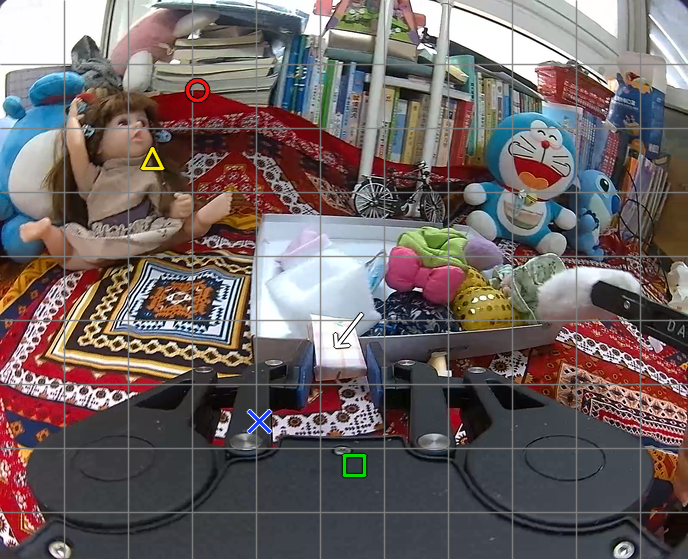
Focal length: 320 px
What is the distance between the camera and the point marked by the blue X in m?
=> Roughly 0.068 m.
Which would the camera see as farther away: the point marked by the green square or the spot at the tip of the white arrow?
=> The spot at the tip of the white arrow.
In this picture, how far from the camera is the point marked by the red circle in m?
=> Roughly 0.373 m.
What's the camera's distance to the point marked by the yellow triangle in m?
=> Roughly 0.326 m.
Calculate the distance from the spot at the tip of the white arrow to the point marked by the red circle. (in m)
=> Roughly 0.424 m.
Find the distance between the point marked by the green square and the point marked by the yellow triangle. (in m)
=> Roughly 0.400 m.
